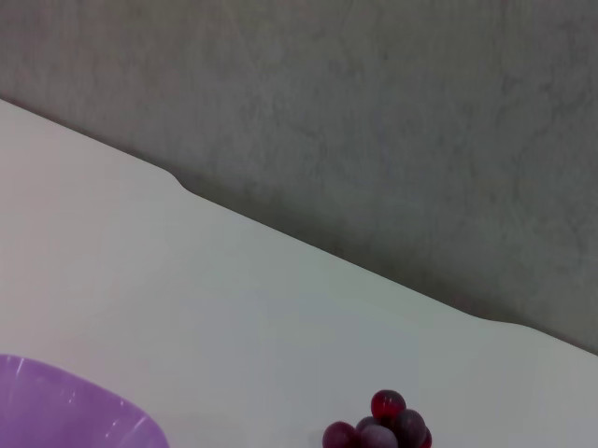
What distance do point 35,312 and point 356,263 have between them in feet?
1.017

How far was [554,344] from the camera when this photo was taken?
19.66 inches

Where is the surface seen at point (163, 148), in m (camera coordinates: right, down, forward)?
(-0.162, -0.088, 0.652)

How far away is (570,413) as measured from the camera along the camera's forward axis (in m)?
0.420

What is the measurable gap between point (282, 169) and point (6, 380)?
371mm

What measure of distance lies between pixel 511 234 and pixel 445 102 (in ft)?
0.430

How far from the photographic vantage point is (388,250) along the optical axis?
0.566 meters

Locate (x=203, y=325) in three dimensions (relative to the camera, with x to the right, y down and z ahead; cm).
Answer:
(-7.4, 7.3, 41.4)

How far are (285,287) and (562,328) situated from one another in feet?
0.833

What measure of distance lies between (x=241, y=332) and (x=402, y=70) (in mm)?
264

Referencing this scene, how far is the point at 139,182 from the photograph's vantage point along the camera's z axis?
605 mm

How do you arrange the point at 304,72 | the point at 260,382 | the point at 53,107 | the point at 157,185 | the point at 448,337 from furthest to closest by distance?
the point at 53,107, the point at 157,185, the point at 304,72, the point at 448,337, the point at 260,382

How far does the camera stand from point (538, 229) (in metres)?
0.492

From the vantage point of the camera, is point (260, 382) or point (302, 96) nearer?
point (260, 382)

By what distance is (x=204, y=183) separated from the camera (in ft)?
2.106

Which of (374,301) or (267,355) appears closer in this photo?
(267,355)

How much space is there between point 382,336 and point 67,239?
273 mm

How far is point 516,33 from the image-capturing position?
0.448 m

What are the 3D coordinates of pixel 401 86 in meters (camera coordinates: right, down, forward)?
(0.085, -0.123, 0.502)

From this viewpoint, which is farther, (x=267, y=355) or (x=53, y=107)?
(x=53, y=107)

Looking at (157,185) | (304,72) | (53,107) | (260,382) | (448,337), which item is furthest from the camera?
(53,107)

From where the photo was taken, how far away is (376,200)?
551mm

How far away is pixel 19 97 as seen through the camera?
2.404ft
